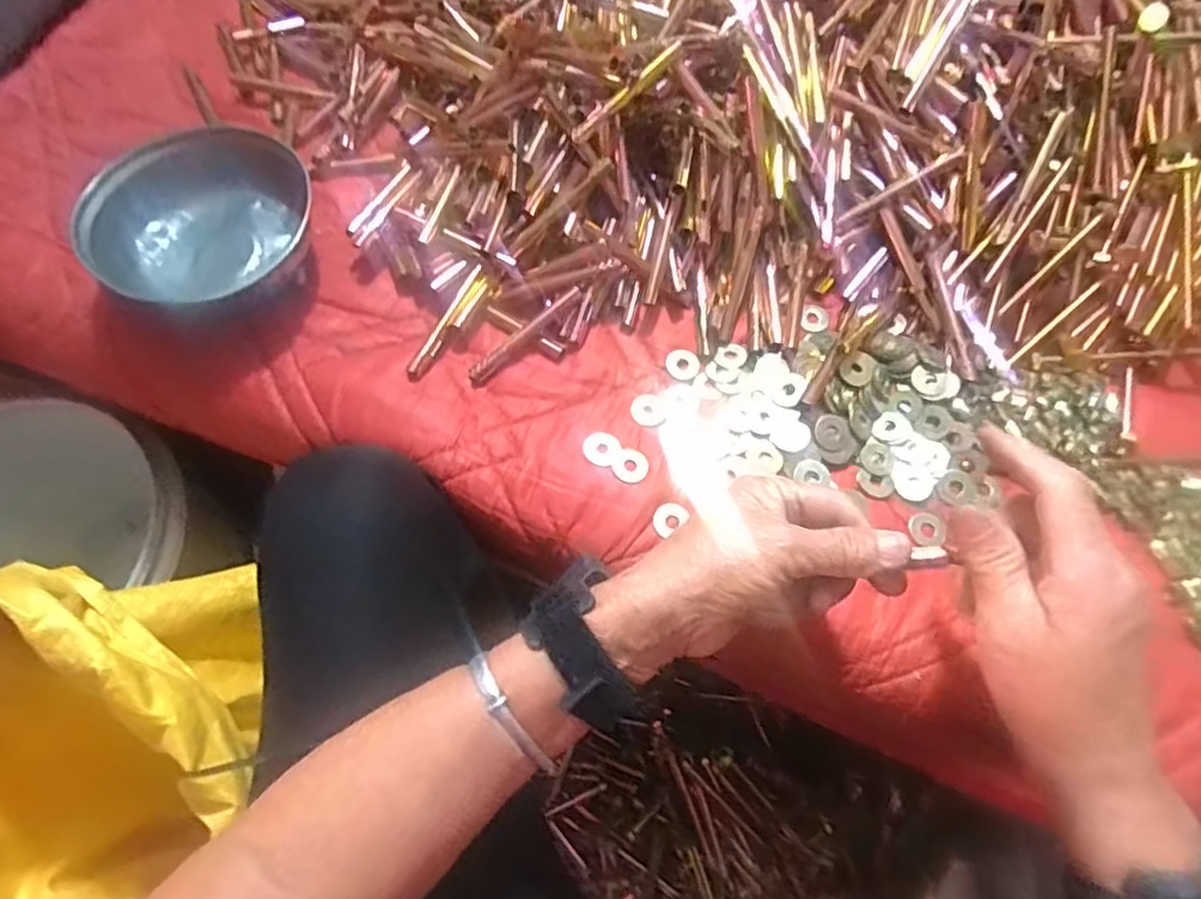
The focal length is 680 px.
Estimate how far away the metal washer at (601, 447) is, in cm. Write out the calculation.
Endpoints: (581, 447), (621, 447)
Physical span ≈ 2.5 cm
Span in the image = 621 - 581 = 40 px
Depth = focal length · physical span / span in the image = 680 · 2.5 / 40 = 42.5 cm
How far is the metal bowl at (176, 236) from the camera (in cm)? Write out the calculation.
Endpoints: (70, 220), (309, 220)
Physical span ≈ 16.0 cm
Span in the image = 309 - 70 = 239 px
Depth = focal length · physical span / span in the image = 680 · 16.0 / 239 = 45.5 cm
